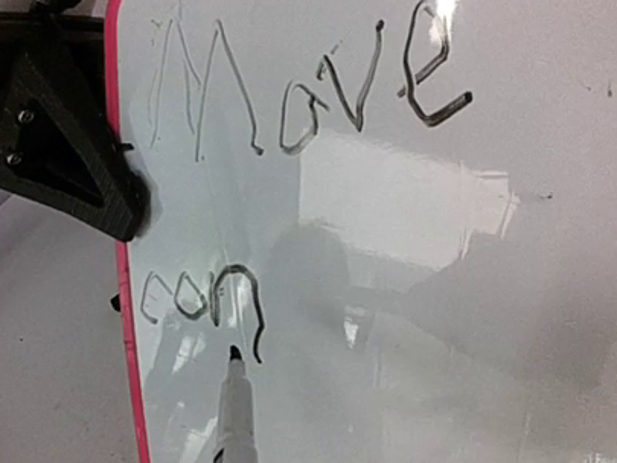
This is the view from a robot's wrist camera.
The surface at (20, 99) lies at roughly 0.18 m from the camera.
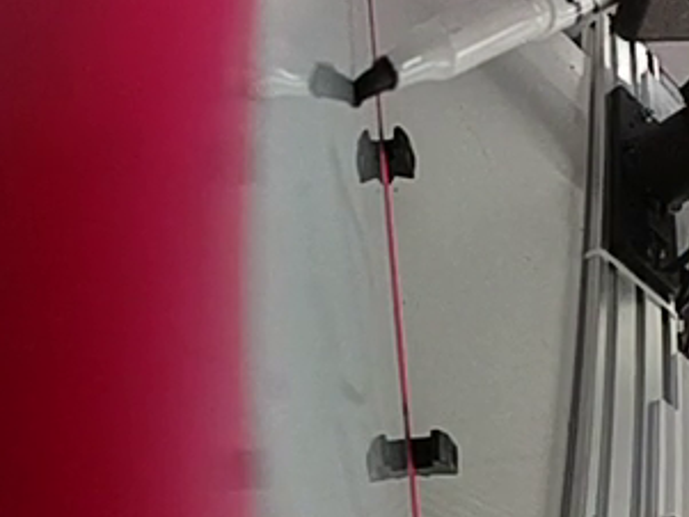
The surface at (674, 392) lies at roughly 0.47 m from the camera.
